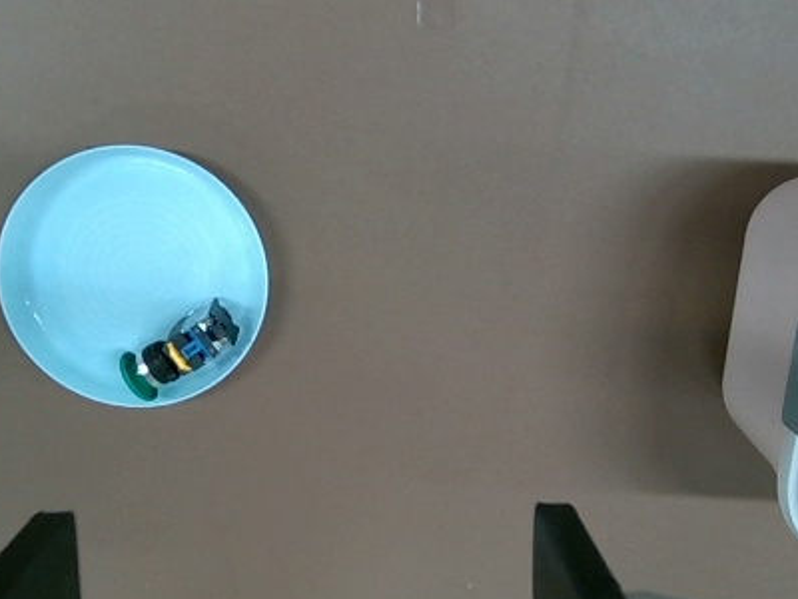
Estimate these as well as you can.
<question>need to line the fingers up with the blue plate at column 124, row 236, which way, left or right?
a: left b: right</question>
<answer>a</answer>
<question>In the hand cam, gripper up or down to aim squarely at the blue plate?
a: down b: up</question>
<answer>b</answer>
<question>If the gripper moves 700 mm in the direction it points, is it still short of the blue plate, or not?
a: No b: Yes</question>
<answer>a</answer>
